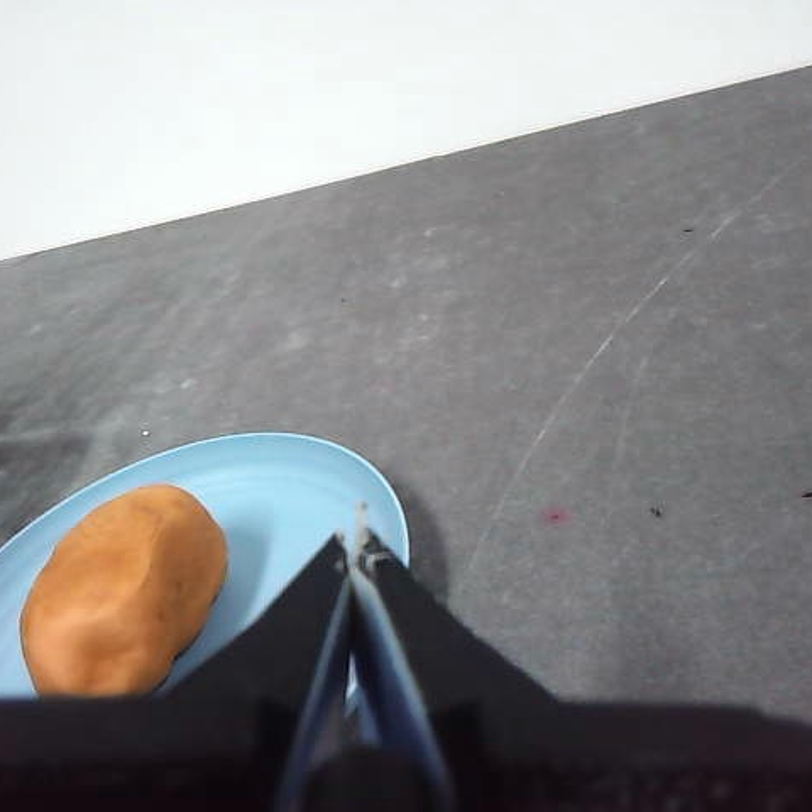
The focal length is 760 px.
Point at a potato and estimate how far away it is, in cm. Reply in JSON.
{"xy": [126, 591], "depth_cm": 25.5}
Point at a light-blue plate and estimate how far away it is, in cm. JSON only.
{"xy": [279, 491], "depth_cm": 35.5}
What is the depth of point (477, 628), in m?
0.267
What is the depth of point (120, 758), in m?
0.052
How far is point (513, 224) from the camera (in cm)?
55.0
